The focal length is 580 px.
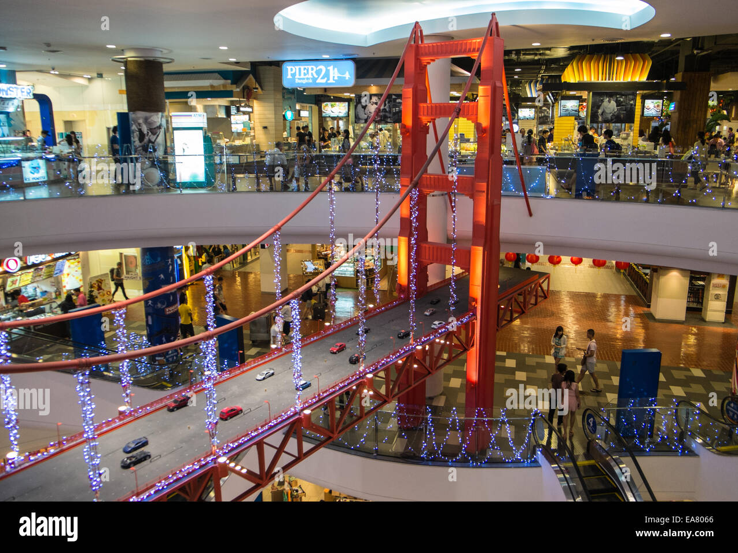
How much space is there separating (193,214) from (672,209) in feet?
30.0

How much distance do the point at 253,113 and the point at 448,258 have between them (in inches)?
549

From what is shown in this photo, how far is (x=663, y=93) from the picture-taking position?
19842 millimetres

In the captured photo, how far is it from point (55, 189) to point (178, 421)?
24.3 feet

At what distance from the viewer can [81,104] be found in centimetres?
2141

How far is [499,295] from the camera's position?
10362 millimetres

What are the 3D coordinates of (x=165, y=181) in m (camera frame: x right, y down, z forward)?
(-4.18, -1.95, 12.02)

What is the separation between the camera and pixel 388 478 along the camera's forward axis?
8.87m

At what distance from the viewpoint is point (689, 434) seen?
8.87m

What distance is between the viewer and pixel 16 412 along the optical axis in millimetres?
11103

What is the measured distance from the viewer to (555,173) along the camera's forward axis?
36.3 ft

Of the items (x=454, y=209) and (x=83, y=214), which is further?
(x=83, y=214)

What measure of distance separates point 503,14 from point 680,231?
4.77 m

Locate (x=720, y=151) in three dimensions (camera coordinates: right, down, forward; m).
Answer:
(6.25, -2.22, 10.42)

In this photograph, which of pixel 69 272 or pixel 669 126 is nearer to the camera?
pixel 69 272

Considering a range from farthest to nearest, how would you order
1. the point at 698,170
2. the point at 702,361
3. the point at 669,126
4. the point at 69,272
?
the point at 669,126 > the point at 69,272 > the point at 702,361 > the point at 698,170

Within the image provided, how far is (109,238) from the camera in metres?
11.8

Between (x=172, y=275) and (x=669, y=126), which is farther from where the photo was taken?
(x=669, y=126)

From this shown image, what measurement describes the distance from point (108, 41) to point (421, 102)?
674 cm

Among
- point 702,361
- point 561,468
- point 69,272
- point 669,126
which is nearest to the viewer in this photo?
point 561,468

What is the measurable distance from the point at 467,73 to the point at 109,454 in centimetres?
1751

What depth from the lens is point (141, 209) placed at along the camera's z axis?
39.0ft

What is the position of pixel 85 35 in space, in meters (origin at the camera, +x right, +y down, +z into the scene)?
(-5.34, -4.54, 10.99)
